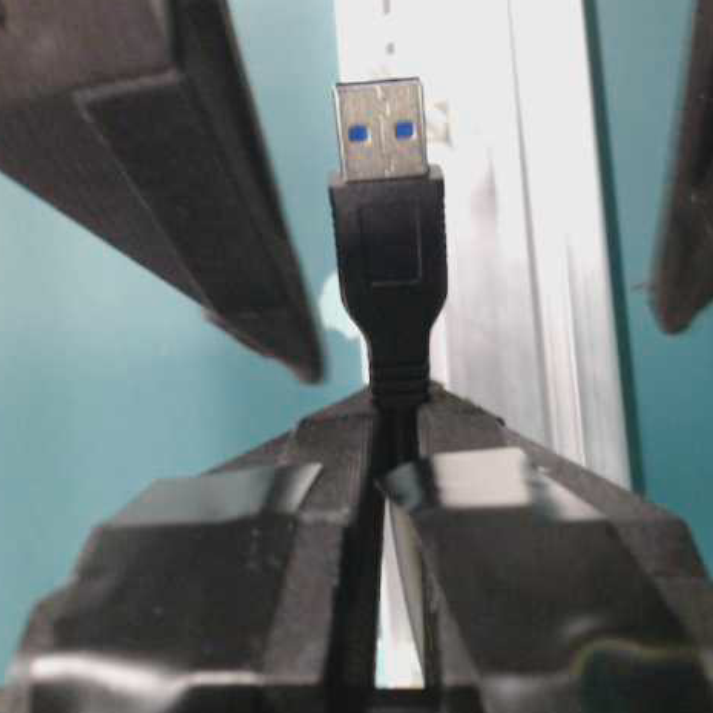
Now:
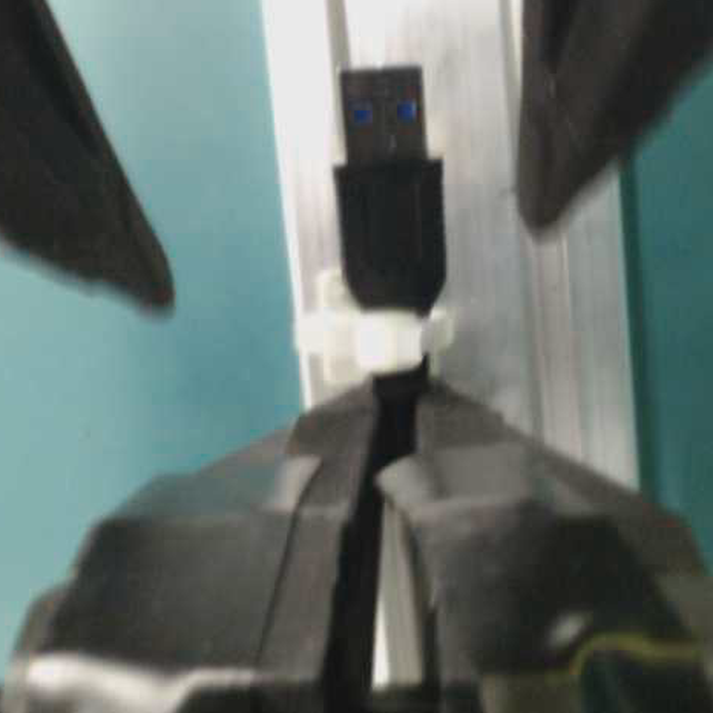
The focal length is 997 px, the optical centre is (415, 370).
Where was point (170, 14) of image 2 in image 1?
out of view
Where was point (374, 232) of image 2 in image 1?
moved
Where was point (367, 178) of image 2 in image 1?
moved
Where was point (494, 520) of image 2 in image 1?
on the gripper
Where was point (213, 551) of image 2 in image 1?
on the gripper
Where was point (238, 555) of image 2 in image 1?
on the gripper
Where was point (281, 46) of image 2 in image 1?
out of view
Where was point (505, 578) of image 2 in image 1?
on the gripper
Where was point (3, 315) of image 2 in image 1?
hidden
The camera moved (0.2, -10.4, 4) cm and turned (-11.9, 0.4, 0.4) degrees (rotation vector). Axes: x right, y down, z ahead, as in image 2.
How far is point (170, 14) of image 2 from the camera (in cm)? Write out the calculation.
Same point in image 1: out of view, so can't triangulate
Depth by eye ~ 19.6 cm
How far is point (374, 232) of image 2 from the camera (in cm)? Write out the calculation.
Same point in image 1: it moved, so can't triangulate
Depth by eye ~ 12.8 cm
